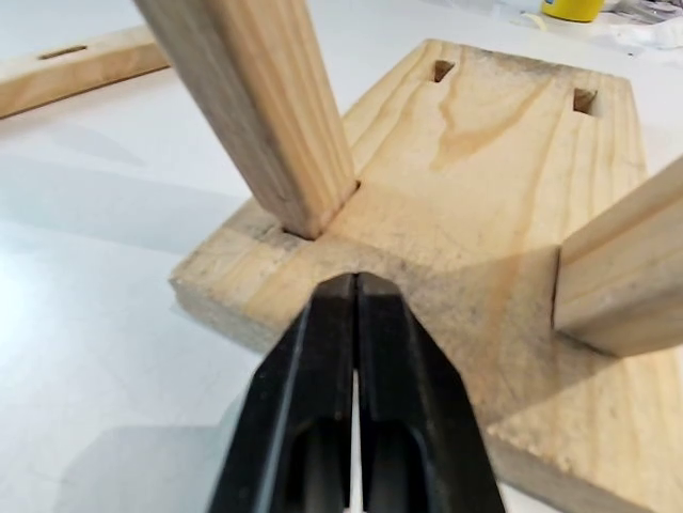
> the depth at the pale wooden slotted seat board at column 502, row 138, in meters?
0.153
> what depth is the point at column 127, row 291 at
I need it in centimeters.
11.8
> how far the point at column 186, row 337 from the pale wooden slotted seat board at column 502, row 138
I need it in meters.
0.159
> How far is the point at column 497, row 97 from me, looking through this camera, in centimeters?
17.8
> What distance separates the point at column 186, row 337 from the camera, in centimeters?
10.9
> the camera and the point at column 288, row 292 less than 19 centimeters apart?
yes
